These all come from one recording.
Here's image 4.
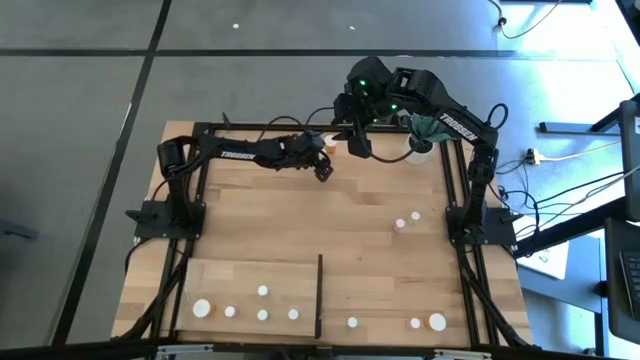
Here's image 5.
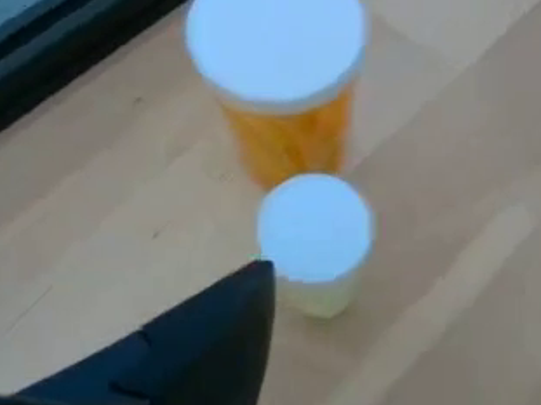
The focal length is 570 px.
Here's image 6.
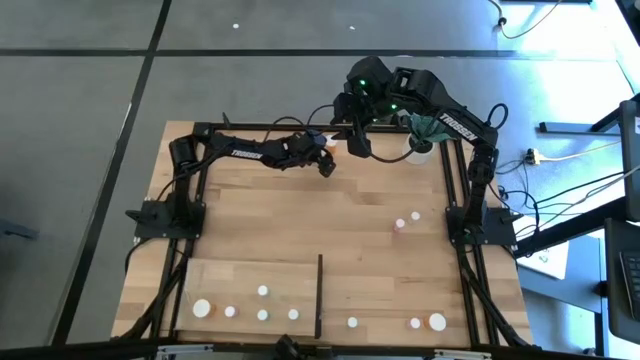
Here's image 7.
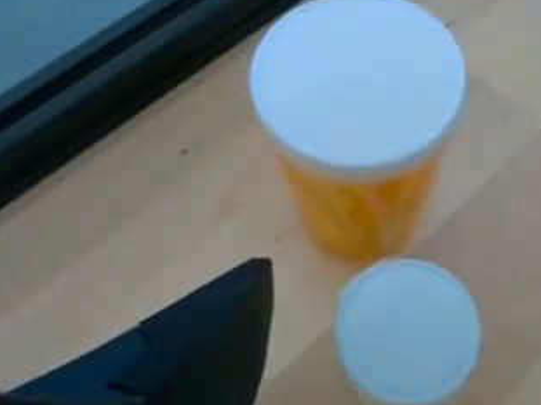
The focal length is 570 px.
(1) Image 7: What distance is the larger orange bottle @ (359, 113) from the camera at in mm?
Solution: 114 millimeters
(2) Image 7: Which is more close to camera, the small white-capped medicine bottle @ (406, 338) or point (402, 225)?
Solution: The small white-capped medicine bottle @ (406, 338)
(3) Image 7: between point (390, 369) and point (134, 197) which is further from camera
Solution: Point (134, 197)
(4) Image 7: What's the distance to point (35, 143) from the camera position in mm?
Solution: 188 millimeters
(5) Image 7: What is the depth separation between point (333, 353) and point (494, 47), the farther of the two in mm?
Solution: 37 millimeters
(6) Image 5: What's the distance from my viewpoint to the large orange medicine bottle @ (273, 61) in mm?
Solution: 141 millimeters
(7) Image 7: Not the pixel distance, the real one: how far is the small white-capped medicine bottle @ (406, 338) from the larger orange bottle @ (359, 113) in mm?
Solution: 46 millimeters
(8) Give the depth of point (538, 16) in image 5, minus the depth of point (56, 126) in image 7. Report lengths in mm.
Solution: 29 millimeters
